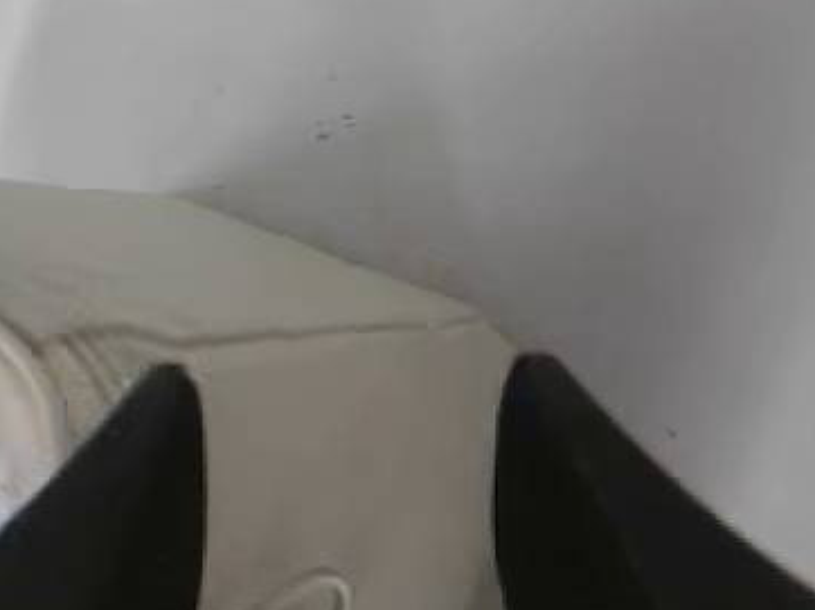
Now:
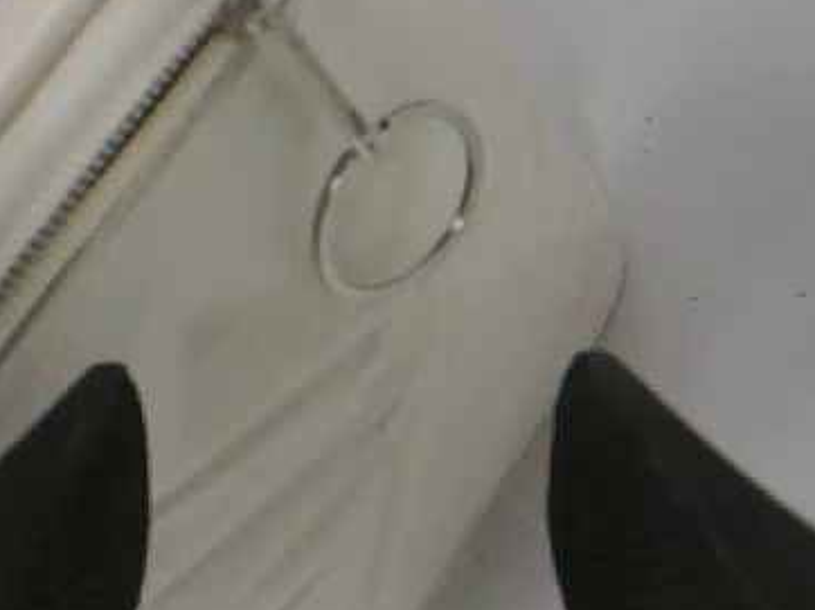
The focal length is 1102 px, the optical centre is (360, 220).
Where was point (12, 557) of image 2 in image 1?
on the gripper
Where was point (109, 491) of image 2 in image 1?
on the gripper
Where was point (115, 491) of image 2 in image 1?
on the gripper
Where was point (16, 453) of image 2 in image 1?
on the gripper
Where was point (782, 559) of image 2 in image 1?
on the gripper
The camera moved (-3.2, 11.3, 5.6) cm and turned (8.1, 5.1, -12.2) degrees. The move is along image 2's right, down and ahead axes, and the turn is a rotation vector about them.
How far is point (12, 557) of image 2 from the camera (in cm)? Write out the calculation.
Same point in image 1: it moves with the camera, so can't triangulate
Depth by eye ≈ 8.2 cm
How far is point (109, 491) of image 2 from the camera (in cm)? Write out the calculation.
Same point in image 1: it moves with the camera, so can't triangulate
Depth by eye ≈ 10.5 cm
